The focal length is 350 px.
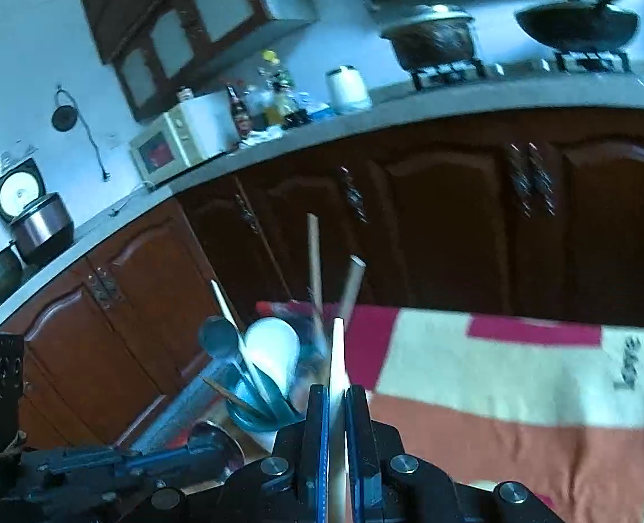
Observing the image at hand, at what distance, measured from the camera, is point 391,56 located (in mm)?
1097

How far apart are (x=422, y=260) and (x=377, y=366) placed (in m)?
0.480

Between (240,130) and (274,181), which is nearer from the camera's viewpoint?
(274,181)

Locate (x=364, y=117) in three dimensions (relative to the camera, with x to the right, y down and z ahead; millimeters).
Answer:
(89, -311, 703)

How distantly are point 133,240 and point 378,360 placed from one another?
41.79 inches

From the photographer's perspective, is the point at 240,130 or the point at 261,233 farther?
the point at 240,130

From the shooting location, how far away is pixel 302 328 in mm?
352

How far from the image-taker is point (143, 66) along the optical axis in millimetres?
1367

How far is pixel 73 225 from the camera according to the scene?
107.0 centimetres

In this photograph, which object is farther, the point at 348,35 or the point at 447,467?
the point at 348,35

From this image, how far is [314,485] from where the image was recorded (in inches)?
2.66

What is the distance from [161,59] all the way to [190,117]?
0.382m

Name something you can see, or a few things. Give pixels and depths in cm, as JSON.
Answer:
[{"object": "utensil cup", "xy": [263, 405], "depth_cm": 33.5}]

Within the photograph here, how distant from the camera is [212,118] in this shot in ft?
4.526

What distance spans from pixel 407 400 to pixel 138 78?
6.046 feet

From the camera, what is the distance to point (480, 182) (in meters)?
0.656

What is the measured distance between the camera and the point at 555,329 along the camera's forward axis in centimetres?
31.2

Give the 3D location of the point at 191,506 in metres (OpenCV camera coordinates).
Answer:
(-0.031, 0.055, 0.062)
